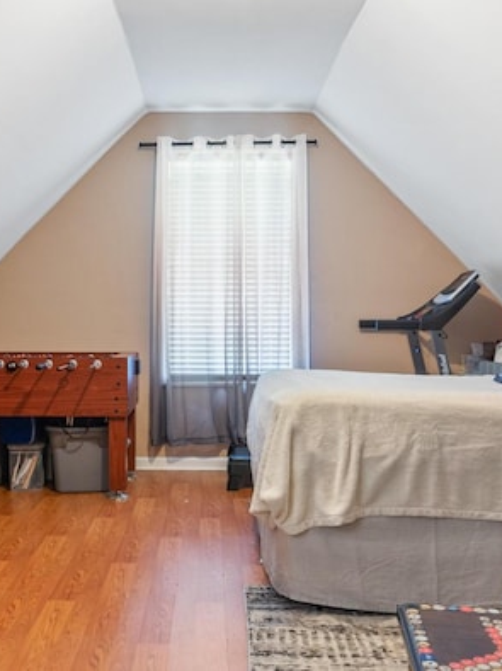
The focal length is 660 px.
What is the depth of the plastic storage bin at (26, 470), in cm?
403.9
